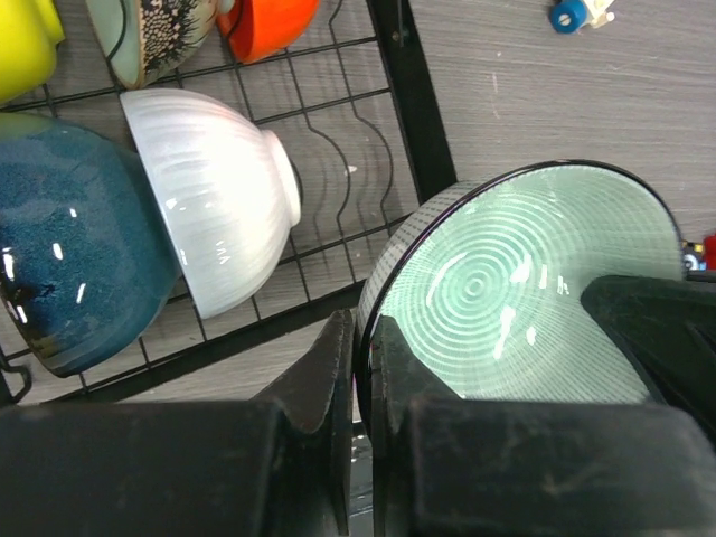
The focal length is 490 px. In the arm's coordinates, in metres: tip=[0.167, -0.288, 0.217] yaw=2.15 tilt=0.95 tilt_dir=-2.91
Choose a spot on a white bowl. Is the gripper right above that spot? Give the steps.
White bowl: at (219, 201)
Spot straight below the gripper: (237, 296)
Error right in the image: about -0.030 m
Error up in the image: about 0.047 m
Image right, in the arm's axes = (cos(yaw), sin(yaw)) = (cos(2.15), sin(2.15)) = (-0.547, 0.837)
Image up, in the arm's axes = (-sin(yaw), cos(yaw)) = (-0.837, -0.547)
Move = error right * image right + error up * image up = -0.030 * (-0.547, 0.837) + 0.047 * (-0.837, -0.547) = (-0.023, -0.051) m
Goal = tip + move = (0.167, -0.288) + (-0.023, -0.051) = (0.144, -0.339) m
Distance to move = sqrt((-0.023)^2 + (-0.051)^2) = 0.056 m
Lined up (within 0.02 m)? 0.056 >= 0.02, so no
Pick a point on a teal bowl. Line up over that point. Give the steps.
Teal bowl: at (63, 257)
Spot straight below the gripper: (237, 296)
Error right in the image: about -0.088 m
Error up in the image: about 0.023 m
Image right, in the arm's axes = (cos(yaw), sin(yaw)) = (cos(2.15), sin(2.15)) = (-0.547, 0.837)
Image up, in the arm's axes = (-sin(yaw), cos(yaw)) = (-0.837, -0.547)
Move = error right * image right + error up * image up = -0.088 * (-0.547, 0.837) + 0.023 * (-0.837, -0.547) = (0.029, -0.086) m
Goal = tip + move = (0.167, -0.288) + (0.029, -0.086) = (0.196, -0.374) m
Distance to move = sqrt(0.029^2 + (-0.086)^2) = 0.091 m
Lined up to begin with (within 0.02 m)? 0.091 >= 0.02, so no
